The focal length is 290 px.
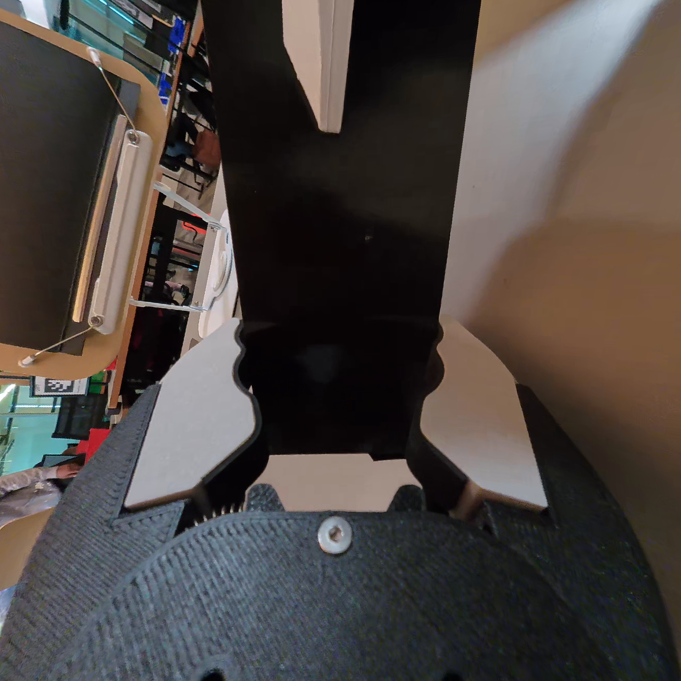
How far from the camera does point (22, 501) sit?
1.521 meters

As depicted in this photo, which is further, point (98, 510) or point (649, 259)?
point (649, 259)

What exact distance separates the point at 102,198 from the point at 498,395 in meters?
0.387

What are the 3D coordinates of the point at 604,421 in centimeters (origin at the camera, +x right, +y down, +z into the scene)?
(9.0, 2.8, 9.7)

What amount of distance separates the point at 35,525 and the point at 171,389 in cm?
205.4

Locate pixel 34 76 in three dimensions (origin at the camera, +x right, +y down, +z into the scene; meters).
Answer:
(-0.285, -0.246, 0.266)

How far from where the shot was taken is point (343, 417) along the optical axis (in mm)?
123

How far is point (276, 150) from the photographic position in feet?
0.272

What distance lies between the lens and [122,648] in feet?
0.127

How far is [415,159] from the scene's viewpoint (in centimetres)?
8.6

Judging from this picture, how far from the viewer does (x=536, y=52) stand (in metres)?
0.134

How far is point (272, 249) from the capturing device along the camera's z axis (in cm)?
9.5

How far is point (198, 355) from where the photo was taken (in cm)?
10.0

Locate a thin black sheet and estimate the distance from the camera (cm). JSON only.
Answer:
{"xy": [339, 228], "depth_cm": 9.3}

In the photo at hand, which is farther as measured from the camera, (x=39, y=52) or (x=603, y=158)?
(x=39, y=52)

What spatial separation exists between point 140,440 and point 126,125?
37.2 centimetres

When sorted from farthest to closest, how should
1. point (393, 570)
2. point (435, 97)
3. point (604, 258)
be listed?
point (604, 258)
point (435, 97)
point (393, 570)

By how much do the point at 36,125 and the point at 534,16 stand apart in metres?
0.407
